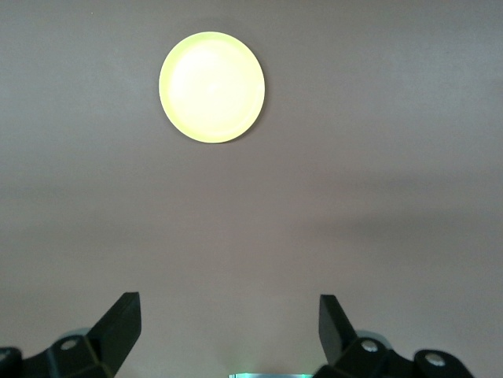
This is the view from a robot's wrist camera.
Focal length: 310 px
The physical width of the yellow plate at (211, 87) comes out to 185 millimeters.
